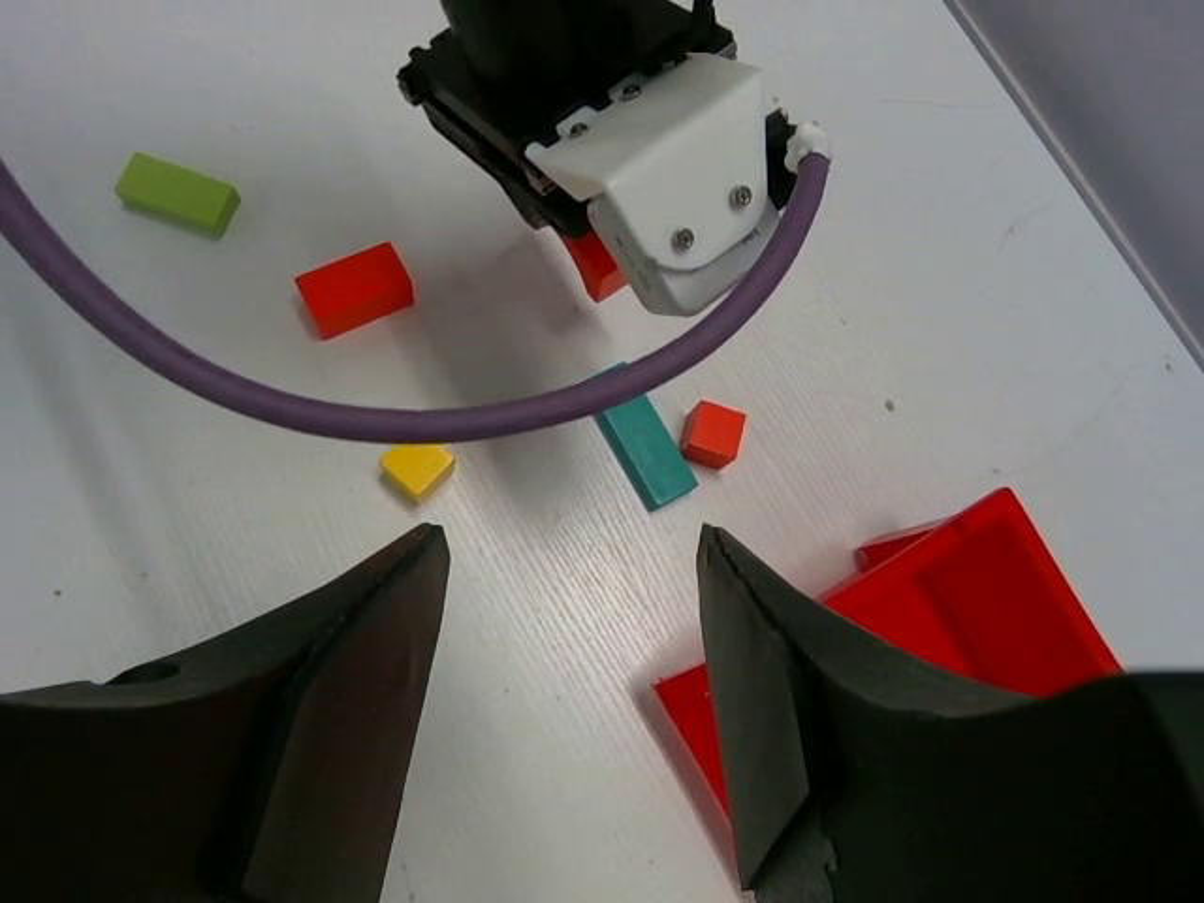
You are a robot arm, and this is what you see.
- Please provide the camera-relative position of the lime bar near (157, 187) as an (x, y, z) triple in cm, using the convention x forward, y left, z up.
= 36.1, 22.1, 13.7
